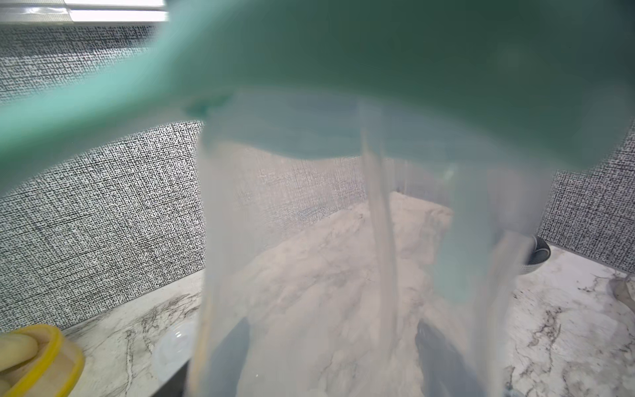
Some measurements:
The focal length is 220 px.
[request] what is distance of the surface at [125, 273] to the camera
(Unit: millimetres) Leave out the unit.
[reply] 490
[request] Which one is more in the foreground, the surface at [349, 343] or the surface at [81, 64]?
[reply] surface at [349, 343]
[request] Give me the depth of the surface at [511, 328]. (Unit: millimetres) Leave out the unit.
[reply] 315
[request] Tell me the distance from the camera to the surface at [578, 185]. (Unit: millimetres) Leave out the unit.
[reply] 438
